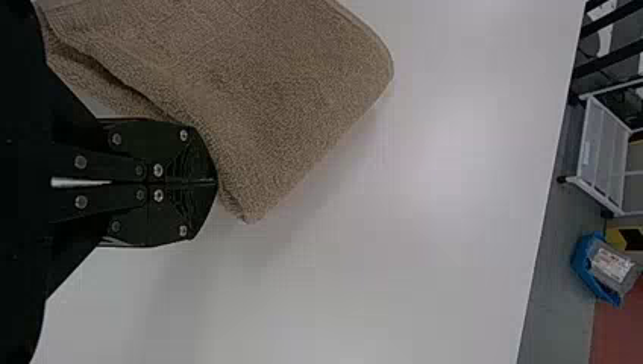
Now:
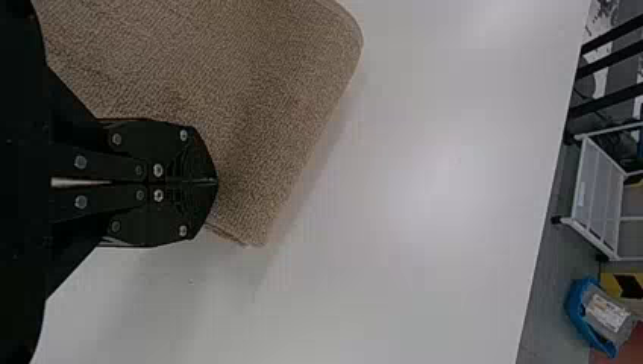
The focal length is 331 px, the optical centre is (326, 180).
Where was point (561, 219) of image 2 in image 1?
[567, 178]
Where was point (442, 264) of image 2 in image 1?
[468, 195]
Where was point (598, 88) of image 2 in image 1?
[602, 46]
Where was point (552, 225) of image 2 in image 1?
[558, 184]
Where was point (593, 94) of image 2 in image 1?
[598, 53]
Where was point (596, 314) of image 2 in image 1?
[601, 267]
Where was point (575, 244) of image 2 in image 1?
[581, 202]
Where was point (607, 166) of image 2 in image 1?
[612, 124]
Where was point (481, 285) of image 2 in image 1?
[502, 213]
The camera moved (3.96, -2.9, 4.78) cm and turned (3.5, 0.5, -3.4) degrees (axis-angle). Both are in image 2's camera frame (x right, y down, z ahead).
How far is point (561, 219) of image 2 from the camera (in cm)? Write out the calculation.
Same point in image 1: (567, 178)
Lens distortion: small
Corrected for the turn = (567, 178) rotated by (-3.5, -0.5, 3.4) degrees = (562, 212)
Shift in y = 212 - 219 = -7 px, too small to triangulate
Estimated depth: about 164.2 cm
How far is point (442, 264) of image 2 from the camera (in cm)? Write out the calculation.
Same point in image 1: (468, 195)
Lens distortion: small
Corrected for the turn = (468, 195) rotated by (-3.5, -0.5, 3.4) degrees = (464, 224)
Shift in y = 224 - 264 = -40 px
Pixels from centre = 224 - 180 = 44 px
Depth = (focal length * move down - pixels from centre * move ahead) / shift = (331 * (-2.9) - 44 * 4.78) / (-40) = (-959.9 - 210.32) / (-40) = -1170.22 / (-40) = 29.3 cm
